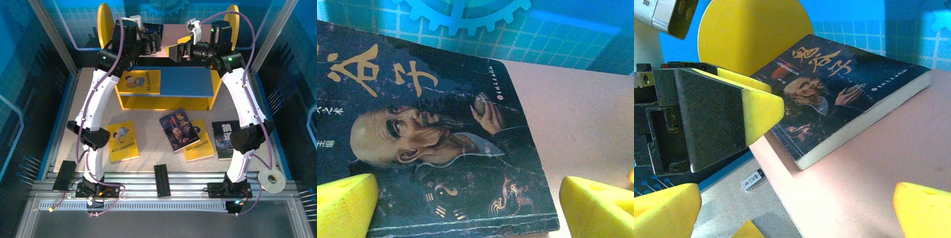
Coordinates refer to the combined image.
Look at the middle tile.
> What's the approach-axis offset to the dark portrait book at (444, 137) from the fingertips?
42 millimeters
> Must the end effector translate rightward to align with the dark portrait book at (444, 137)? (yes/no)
no
